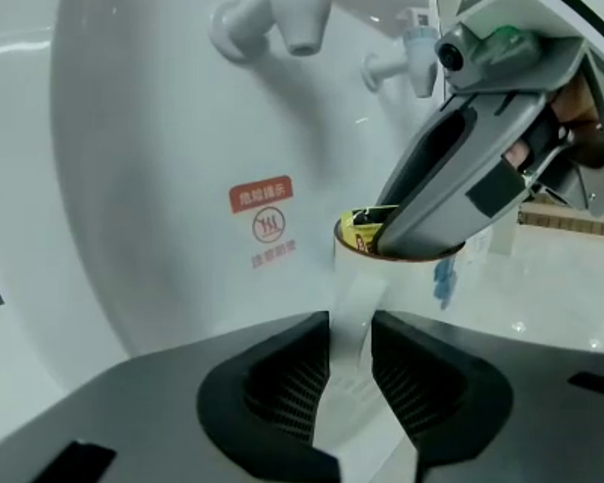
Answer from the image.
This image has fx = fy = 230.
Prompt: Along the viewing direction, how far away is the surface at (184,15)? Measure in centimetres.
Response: Somewhere near 6.8 cm.

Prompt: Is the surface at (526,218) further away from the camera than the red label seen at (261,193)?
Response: yes

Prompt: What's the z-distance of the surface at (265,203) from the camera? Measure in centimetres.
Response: The depth is 12.4 cm.

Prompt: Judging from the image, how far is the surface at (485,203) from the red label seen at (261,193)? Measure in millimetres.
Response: roughly 109 mm

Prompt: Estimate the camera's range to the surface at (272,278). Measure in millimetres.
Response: Roughly 139 mm.

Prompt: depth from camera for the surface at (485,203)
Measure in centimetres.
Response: It's roughly 7.6 cm from the lens.

